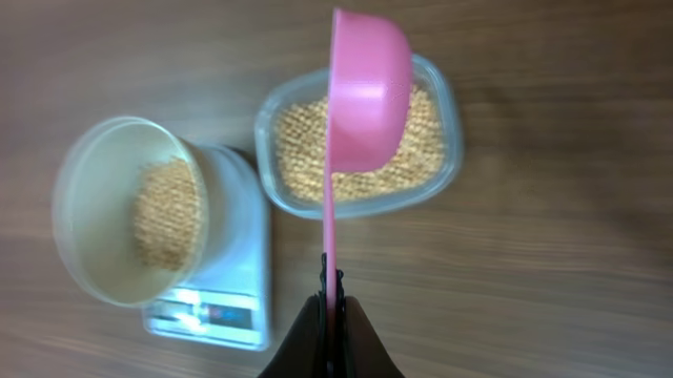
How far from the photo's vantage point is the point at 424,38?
32.6 cm

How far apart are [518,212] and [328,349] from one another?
273mm

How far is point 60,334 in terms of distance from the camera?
1.511 feet

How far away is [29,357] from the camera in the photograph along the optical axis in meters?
0.478

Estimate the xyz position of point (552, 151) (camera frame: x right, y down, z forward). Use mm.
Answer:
(188, -32, 289)

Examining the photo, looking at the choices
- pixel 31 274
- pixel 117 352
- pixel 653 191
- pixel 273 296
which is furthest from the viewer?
pixel 31 274

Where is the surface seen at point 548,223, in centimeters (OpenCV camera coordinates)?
(18.3, 2.9, 28.8)

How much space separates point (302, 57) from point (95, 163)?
23.4cm

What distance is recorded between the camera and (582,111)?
0.283 meters

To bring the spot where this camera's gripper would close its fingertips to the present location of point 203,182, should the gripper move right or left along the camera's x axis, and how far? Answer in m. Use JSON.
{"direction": "left", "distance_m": 0.107}

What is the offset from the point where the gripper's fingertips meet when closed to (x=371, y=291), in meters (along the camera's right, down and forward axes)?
(0.038, 0.065, 0.237)

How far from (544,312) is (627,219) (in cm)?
9.9

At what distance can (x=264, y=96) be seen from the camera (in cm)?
37.7

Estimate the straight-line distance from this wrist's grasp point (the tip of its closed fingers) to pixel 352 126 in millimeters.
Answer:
70

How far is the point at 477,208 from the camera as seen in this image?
1.002ft

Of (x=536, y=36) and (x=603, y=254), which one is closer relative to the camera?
(x=603, y=254)

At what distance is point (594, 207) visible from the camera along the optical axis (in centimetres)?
27.8

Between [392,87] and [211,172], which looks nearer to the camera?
[392,87]

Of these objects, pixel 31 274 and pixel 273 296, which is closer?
pixel 273 296

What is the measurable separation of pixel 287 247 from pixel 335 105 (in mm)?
256

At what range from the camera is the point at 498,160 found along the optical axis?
0.990 ft

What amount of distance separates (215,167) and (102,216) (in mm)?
137

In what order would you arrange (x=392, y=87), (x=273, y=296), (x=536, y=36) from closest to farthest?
1. (x=392, y=87)
2. (x=536, y=36)
3. (x=273, y=296)

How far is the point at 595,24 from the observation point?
28.3 cm

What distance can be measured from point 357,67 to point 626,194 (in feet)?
0.897

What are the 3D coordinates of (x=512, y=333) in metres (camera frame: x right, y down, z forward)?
(0.155, 0.125, 0.292)

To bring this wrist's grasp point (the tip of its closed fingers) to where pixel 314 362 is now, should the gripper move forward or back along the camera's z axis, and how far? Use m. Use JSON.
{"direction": "back", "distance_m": 0.033}
